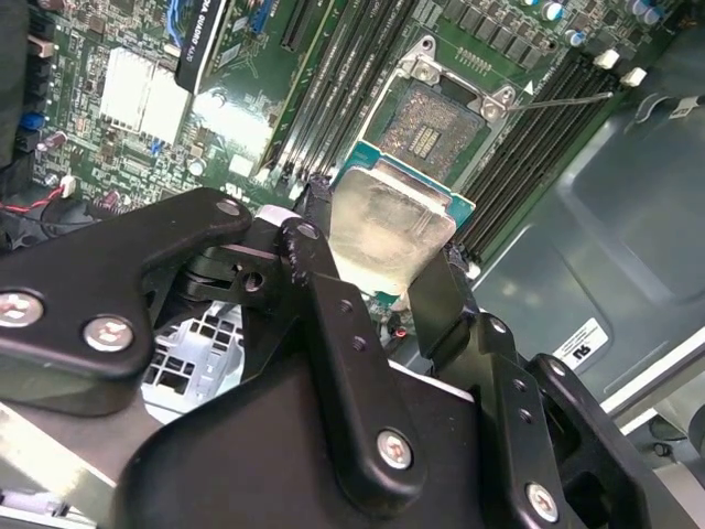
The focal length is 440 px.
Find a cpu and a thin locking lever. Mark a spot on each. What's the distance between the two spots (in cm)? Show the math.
Cpu: pixel (388, 226), depth ≈ 14.3 cm
Thin locking lever: pixel (567, 101), depth ≈ 25.1 cm
Gap in the image plane ≈ 14.0 cm
Depth gap = 25.1 − 14.3 = 10.8 cm
Distance = √(gap in the image plane² + depth gap²) = √(14.0² + 10.8²) = 17.7 cm
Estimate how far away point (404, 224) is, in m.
0.143
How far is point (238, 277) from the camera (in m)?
0.103
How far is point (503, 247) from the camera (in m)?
0.308
